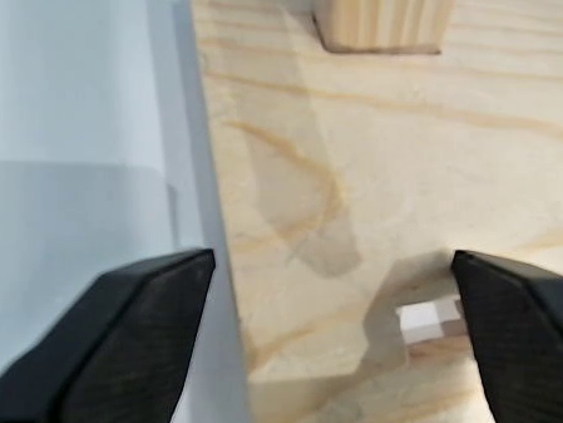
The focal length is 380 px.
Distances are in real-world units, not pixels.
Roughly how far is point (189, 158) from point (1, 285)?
66 millimetres

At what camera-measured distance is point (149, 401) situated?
70mm

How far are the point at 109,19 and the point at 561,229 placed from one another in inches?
6.76

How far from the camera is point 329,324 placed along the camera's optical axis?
8.7cm

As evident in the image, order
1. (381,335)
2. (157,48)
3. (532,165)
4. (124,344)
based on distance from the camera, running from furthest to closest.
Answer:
(157,48) > (532,165) > (381,335) > (124,344)

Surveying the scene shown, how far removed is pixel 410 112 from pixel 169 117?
0.275ft

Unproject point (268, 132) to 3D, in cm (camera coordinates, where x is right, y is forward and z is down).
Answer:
(-0.3, 11.0, -2.2)

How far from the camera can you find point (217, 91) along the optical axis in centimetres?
11.3

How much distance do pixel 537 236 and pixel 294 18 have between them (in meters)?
0.10

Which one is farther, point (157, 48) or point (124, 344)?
point (157, 48)

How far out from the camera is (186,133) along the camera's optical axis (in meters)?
0.14

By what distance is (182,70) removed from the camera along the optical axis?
0.15 m

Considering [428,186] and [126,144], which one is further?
[126,144]

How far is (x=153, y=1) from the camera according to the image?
0.17 meters

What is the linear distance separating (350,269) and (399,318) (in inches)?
0.67

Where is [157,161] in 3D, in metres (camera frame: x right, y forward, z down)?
(-0.042, 0.137, -0.017)

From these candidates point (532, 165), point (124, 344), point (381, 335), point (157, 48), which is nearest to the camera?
point (124, 344)

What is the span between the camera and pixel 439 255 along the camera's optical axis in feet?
0.32

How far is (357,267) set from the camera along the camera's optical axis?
0.310 feet

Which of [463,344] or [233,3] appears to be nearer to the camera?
[463,344]

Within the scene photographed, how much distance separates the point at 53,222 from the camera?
0.12 meters

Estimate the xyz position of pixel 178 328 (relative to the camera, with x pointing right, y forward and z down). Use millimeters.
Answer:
(-21, 80, 24)
